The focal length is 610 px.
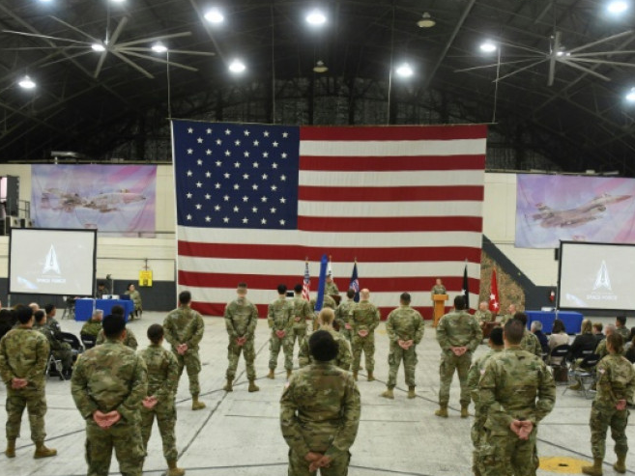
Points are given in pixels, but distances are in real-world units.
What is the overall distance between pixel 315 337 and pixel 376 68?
2366 cm

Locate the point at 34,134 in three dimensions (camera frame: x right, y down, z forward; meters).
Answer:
(-12.00, -4.38, 25.89)

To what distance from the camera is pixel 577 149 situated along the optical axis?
90.2 feet

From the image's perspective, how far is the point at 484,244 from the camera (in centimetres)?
2253

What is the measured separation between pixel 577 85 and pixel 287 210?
1264cm

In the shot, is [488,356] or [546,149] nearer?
[488,356]

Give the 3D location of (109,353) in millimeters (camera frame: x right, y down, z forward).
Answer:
(-1497, 836, 4379)

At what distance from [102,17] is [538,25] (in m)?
12.8

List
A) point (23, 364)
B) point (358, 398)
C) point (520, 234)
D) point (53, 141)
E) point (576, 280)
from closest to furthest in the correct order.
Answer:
1. point (358, 398)
2. point (23, 364)
3. point (576, 280)
4. point (520, 234)
5. point (53, 141)

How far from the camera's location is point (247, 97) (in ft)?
91.7

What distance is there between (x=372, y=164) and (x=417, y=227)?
1.96 metres

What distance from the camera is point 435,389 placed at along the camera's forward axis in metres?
9.77

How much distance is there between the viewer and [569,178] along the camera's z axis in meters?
22.3

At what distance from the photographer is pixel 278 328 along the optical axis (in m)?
9.89

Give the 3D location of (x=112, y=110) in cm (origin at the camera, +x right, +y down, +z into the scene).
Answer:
(-905, -563, 2695)

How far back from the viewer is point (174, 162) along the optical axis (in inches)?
620

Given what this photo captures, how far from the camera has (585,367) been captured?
9.75 m

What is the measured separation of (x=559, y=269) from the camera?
10.5 m

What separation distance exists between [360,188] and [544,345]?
6.18 meters

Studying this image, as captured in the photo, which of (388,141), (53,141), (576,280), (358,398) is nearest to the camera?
(358,398)

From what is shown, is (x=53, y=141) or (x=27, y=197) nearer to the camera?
(x=27, y=197)

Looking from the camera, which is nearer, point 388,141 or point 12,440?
point 12,440

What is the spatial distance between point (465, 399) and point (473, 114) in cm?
2163
